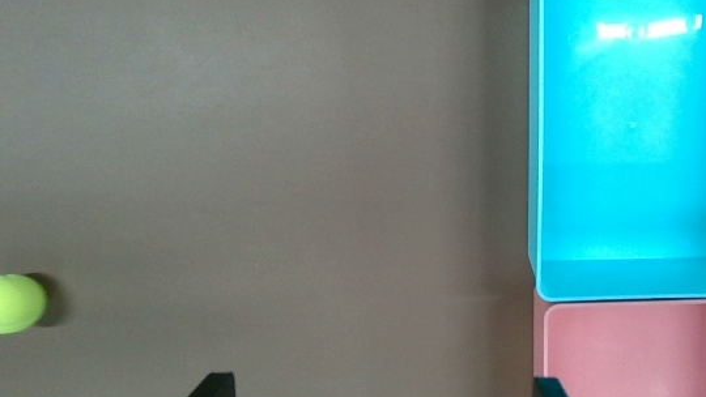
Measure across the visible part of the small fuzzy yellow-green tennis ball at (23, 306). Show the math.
Physical span ≈ 5.8 cm
Edge pixels: (23, 276), (23, 328)
Apparent span = 328 − 276 = 52 px
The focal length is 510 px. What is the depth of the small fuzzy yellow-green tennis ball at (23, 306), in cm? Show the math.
Depth = focal length × physical span ÷ apparent span = 510 × 5.8 ÷ 52 = 56.9 cm
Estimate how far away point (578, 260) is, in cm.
57.7
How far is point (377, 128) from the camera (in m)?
0.555
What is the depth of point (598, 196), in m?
0.564
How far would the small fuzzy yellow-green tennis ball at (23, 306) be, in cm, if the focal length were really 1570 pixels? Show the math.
Depth = focal length × physical span ÷ apparent span = 1570 × 5.8 ÷ 52 = 175.1 cm
